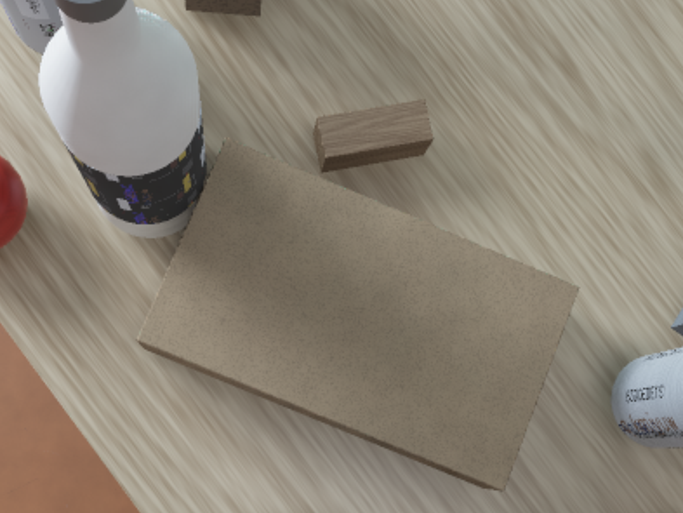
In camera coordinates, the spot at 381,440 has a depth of 60 centimetres.
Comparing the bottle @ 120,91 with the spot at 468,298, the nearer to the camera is the bottle @ 120,91.
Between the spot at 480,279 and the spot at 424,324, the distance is 5 centimetres.
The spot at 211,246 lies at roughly 61 centimetres from the camera.
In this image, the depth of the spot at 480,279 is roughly 63 centimetres.
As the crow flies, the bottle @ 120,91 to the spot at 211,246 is 18 centimetres.
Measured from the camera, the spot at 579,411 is 67 centimetres away.
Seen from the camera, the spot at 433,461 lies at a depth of 60 centimetres.
